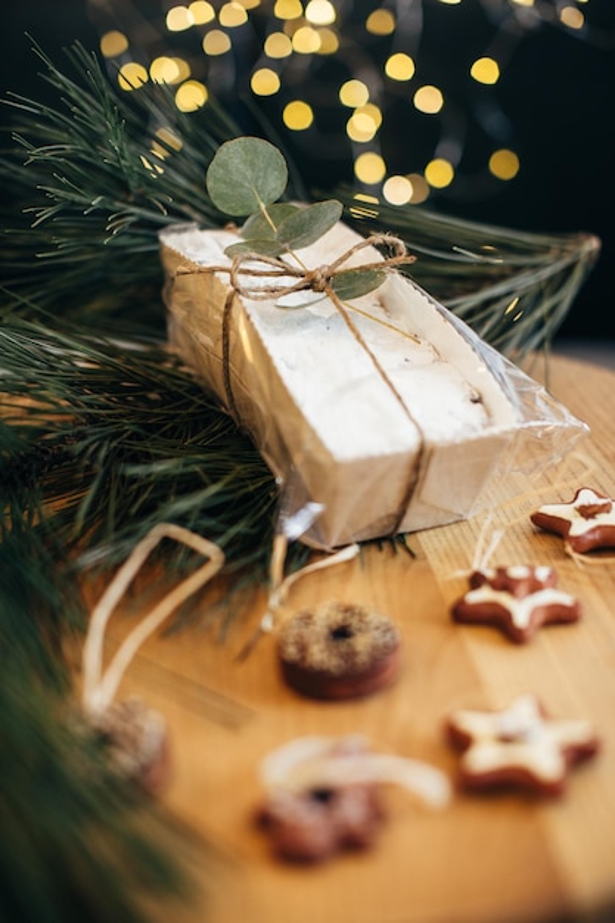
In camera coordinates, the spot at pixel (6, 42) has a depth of 844 mm.
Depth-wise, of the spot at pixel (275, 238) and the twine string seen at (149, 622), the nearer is the twine string seen at (149, 622).
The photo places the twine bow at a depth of 683 mm.
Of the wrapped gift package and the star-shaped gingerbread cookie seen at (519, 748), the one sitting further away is the wrapped gift package.
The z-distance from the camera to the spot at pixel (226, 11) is 880 mm.
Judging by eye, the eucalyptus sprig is 702 mm from the camera.
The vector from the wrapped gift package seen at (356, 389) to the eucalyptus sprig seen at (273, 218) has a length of 109 mm.
